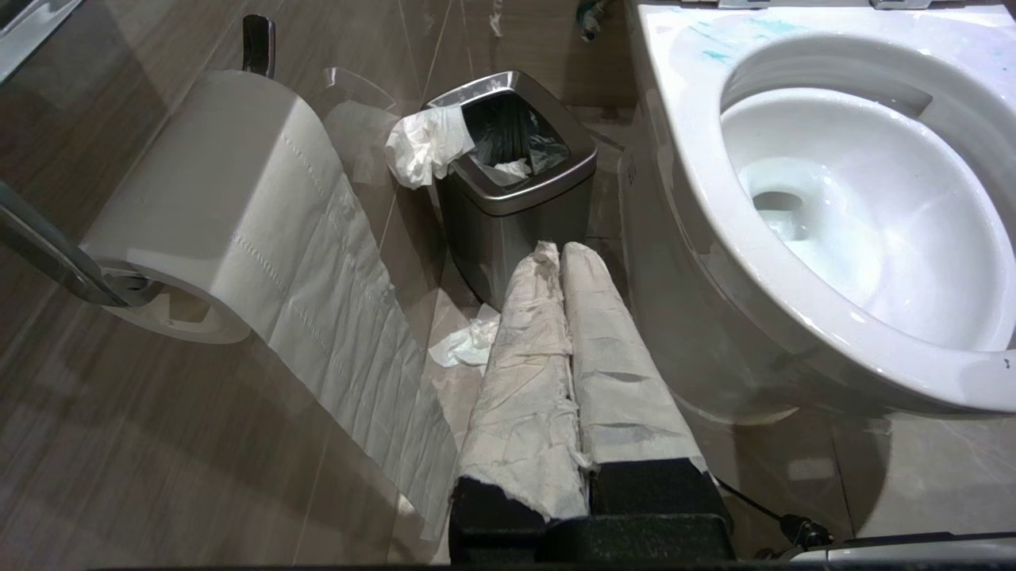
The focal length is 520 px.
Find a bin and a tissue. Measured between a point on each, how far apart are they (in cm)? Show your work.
Bin: at (506, 211), depth ~ 64.2 cm
Tissue: at (429, 139), depth ~ 65.8 cm
Gap in the image plane ~ 13.5 cm
Depth gap = 65.8 - 64.2 = 1.6 cm
Straight-line distance = sqrt(gap in the image plane**2 + depth gap**2) = sqrt(13.5**2 + 1.6**2) = 13.6 cm
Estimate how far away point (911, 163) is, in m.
0.58
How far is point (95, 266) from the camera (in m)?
0.16
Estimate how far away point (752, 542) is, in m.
0.70
